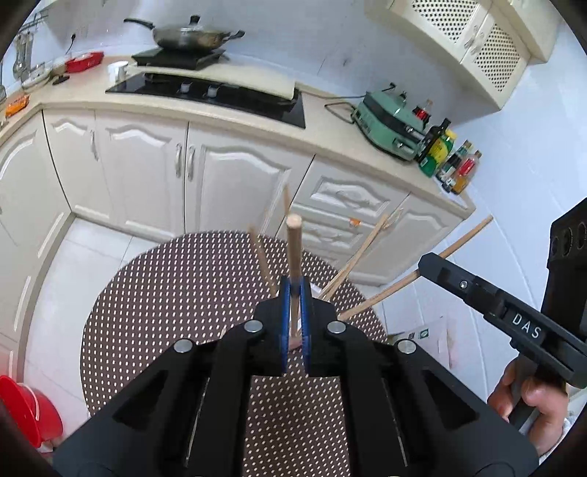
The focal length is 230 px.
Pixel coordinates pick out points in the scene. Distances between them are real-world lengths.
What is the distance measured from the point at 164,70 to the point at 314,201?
730mm

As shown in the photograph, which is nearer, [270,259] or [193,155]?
[270,259]

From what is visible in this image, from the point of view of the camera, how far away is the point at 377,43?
0.777m

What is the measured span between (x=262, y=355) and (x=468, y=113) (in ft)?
4.809

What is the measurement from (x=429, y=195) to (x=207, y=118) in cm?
83.4

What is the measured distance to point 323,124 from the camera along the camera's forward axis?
30.11 inches

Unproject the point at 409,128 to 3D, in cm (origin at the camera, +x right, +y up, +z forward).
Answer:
(41.4, 35.9, 68.9)

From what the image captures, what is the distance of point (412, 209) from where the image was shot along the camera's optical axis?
84.5cm

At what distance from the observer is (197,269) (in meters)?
0.367

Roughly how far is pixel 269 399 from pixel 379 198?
743 mm

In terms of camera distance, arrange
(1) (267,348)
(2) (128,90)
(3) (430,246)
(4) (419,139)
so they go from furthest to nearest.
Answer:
(3) (430,246) → (4) (419,139) → (2) (128,90) → (1) (267,348)

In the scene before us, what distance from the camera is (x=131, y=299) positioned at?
0.283m

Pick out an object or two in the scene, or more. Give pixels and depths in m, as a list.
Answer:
- dotted counter (165,294): 0.316 m

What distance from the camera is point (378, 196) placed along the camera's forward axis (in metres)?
0.796

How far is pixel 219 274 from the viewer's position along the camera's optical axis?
37.8cm

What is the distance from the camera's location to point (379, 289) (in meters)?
1.392

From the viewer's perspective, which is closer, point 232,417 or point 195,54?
point 232,417

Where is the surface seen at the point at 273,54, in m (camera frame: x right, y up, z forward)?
(-0.102, 0.836, 0.853)
